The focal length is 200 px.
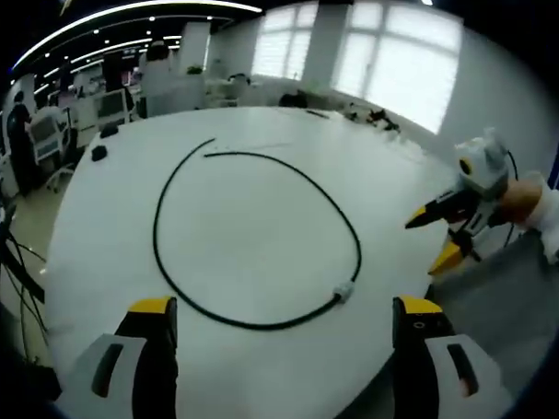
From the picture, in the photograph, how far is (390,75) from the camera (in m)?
1.686

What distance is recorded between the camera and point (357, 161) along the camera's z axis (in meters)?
0.642

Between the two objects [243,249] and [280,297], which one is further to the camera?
[243,249]

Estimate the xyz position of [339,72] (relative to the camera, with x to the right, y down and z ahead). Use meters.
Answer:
(0.842, -1.970, 2.186)

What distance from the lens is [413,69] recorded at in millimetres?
1429

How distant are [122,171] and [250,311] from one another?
0.458 meters

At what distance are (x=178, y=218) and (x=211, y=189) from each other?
0.101 metres

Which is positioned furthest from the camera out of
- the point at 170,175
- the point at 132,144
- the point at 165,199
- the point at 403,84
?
the point at 403,84

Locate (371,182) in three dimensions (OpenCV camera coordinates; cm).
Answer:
(27.4, -8.0, 53.1)

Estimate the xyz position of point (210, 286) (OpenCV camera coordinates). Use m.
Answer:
(-0.087, 0.097, 0.220)

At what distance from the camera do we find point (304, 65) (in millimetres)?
2537

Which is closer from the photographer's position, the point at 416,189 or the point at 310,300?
the point at 310,300

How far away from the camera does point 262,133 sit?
68.1 cm

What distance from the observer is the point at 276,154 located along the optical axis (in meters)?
0.554

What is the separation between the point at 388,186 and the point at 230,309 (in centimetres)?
55.5

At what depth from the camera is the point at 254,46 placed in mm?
3072

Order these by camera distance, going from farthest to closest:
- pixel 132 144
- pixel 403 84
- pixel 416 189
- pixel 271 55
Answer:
pixel 271 55, pixel 403 84, pixel 416 189, pixel 132 144

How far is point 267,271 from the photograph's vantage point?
255mm

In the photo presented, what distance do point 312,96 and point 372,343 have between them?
2851 millimetres

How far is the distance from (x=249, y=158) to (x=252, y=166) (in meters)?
0.040

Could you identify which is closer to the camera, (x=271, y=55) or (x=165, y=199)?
(x=165, y=199)

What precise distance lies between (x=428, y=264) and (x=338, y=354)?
28.0 centimetres

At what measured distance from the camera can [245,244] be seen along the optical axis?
0.933 feet
